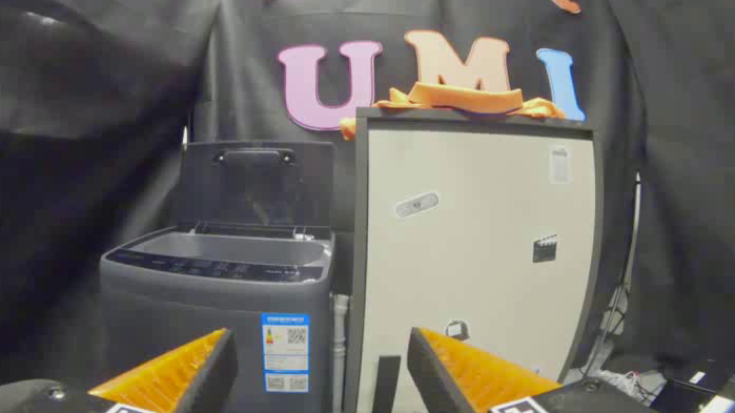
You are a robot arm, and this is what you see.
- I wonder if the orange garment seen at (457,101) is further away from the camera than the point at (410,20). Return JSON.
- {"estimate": false}
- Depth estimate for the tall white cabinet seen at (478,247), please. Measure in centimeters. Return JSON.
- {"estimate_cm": 42.8}
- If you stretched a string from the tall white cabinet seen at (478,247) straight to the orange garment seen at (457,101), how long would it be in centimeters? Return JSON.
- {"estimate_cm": 21.1}
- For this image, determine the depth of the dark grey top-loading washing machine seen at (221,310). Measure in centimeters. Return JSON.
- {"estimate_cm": 40.1}
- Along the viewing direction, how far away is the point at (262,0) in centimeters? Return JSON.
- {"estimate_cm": 87.4}
